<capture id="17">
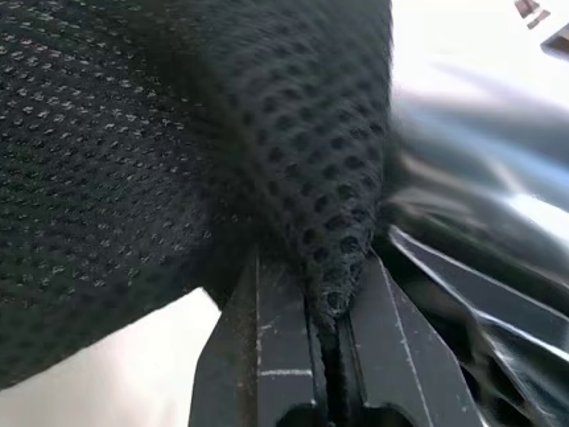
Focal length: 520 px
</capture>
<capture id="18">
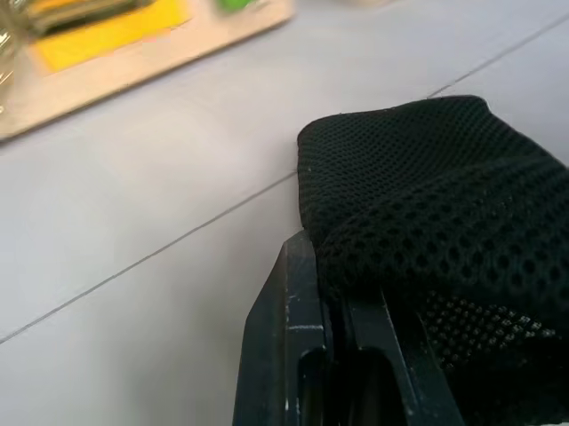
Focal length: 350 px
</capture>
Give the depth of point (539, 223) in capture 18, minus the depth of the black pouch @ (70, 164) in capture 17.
-1.1 inches
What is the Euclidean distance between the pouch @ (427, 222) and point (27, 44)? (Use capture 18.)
8.9 inches
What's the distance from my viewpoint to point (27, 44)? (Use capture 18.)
7.4 inches
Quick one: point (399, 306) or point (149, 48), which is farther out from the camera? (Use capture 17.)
point (149, 48)
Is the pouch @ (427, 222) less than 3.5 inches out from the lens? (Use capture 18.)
yes
